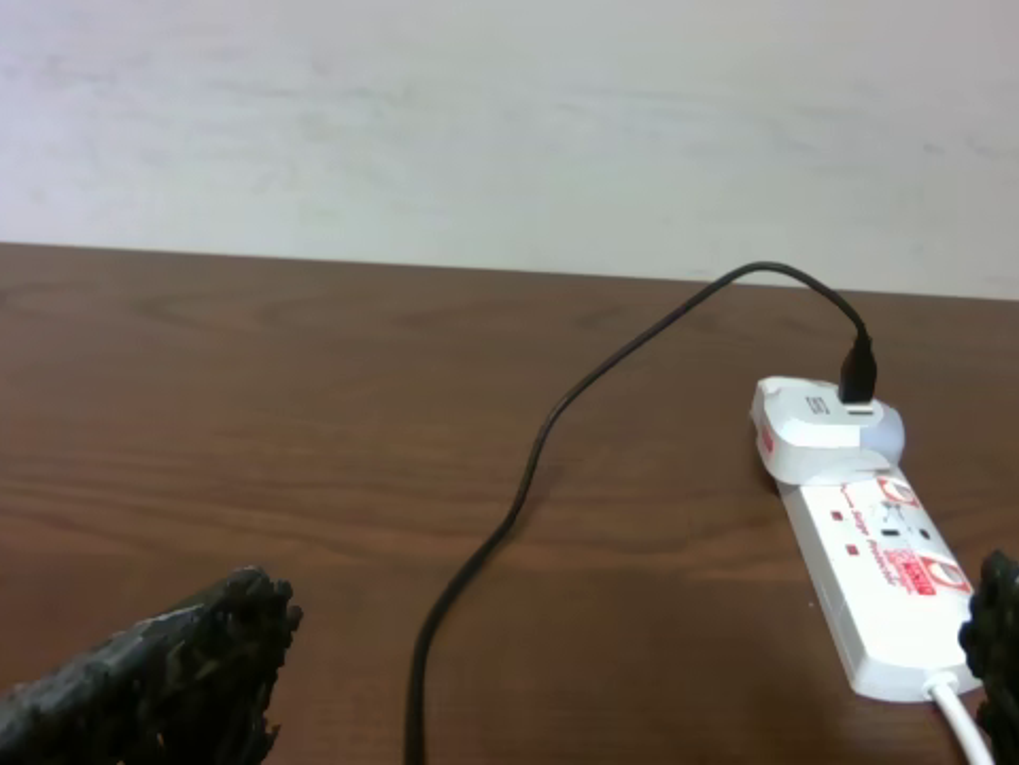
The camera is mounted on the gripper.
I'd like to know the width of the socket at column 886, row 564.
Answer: 6.5 centimeters, roughly.
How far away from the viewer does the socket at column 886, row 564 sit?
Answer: The camera is 29.8 centimeters from the socket at column 886, row 564.
